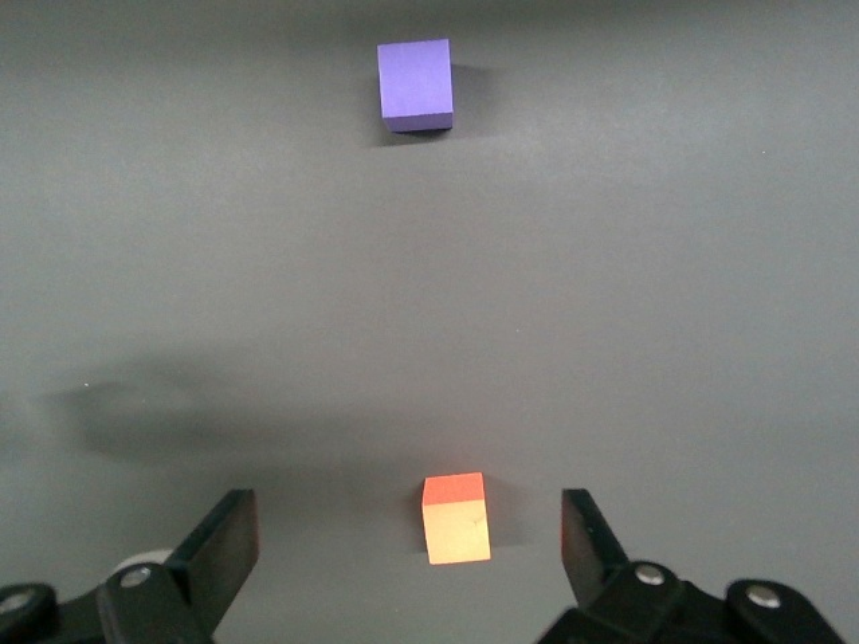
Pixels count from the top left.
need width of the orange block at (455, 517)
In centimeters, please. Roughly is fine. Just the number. 6
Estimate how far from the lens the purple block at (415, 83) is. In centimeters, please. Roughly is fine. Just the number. 44
